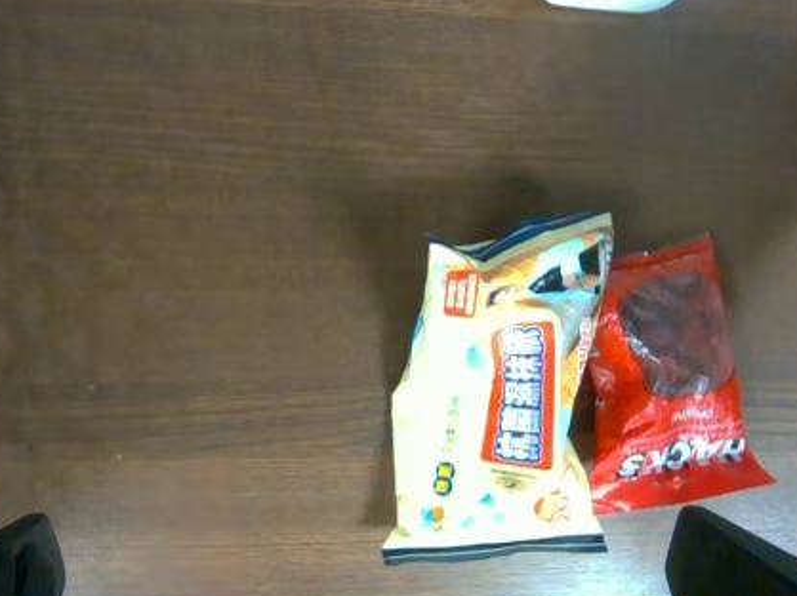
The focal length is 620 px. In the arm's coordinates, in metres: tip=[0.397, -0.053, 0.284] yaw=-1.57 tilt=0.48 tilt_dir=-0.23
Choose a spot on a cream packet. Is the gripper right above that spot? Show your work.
Cream packet: pixel (508, 395)
Going straight down, the gripper lands at: (315, 386)
Offset right in the image ≈ 0.107 m
Offset up in the image ≈ -0.001 m
Image right, in the arm's axes = (cos(yaw), sin(yaw)) = (cos(-1.57), sin(-1.57)) = (0.001, -1.000)
Image up, in the arm's axes = (-sin(yaw), cos(yaw)) = (1.000, 0.001)
Move = offset right · image right + offset up · image up = 0.107 · (0.001, -1.000) + (-0.001) · (1.000, 0.001) = (-0.001, -0.107) m
New position = tip + move = (0.397, -0.053) + (-0.001, -0.107) = (0.396, -0.160) m
Length of the move = √((-0.001)² + (-0.107)²) = 0.107 m
Lined up (within 0.02 m)? 0.107 ≥ 0.02, so no
